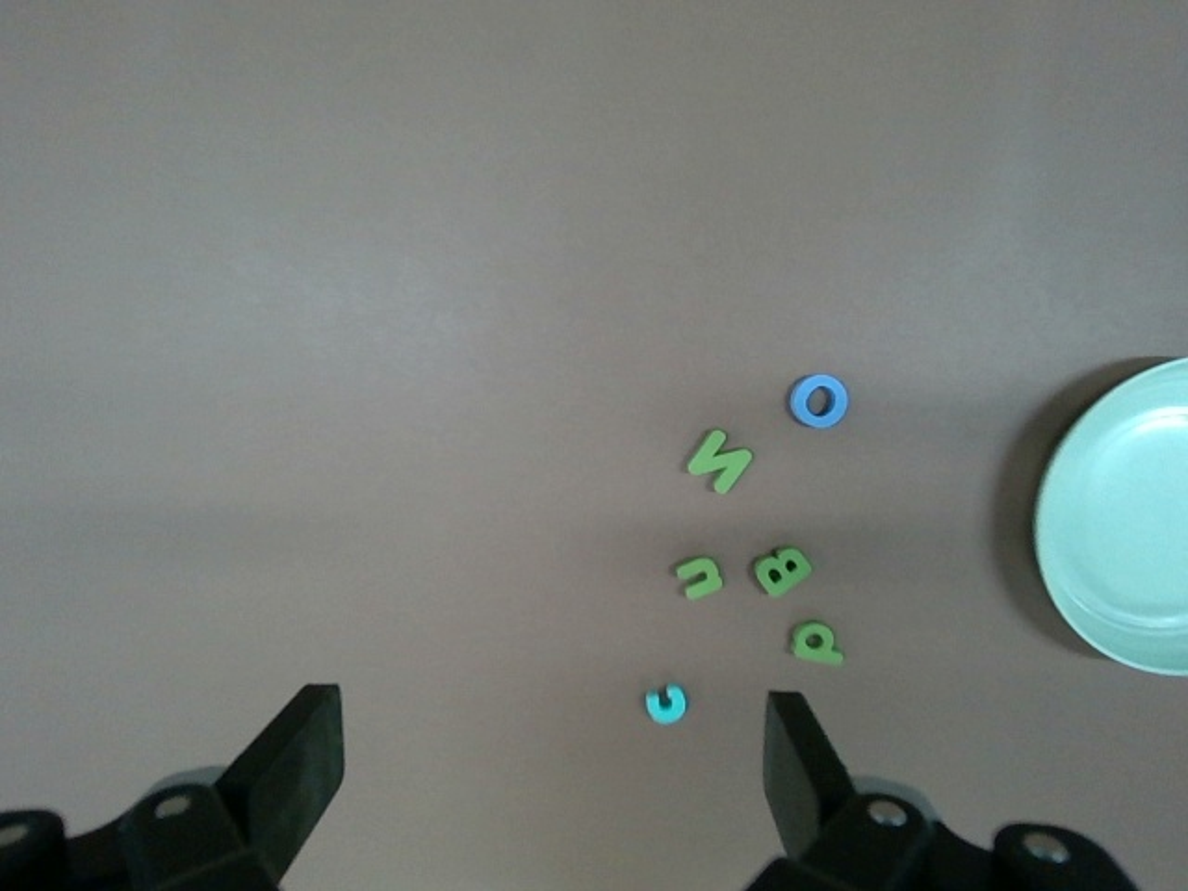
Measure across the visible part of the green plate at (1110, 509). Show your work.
True size: about 16.4 cm
Edges: (1110, 392), (1110, 656)
Size in pixels = 656 - 392 = 264 px
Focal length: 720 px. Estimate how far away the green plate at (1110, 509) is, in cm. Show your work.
Depth = focal length * true size / size in pixels = 720 * 16.4 / 264 = 44.7 cm
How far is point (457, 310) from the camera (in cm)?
43.9
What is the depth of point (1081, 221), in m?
0.435
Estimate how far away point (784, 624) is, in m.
0.467
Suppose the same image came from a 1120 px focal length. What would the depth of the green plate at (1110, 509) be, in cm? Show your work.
Depth = focal length * true size / size in pixels = 1120 * 16.4 / 264 = 69.6 cm
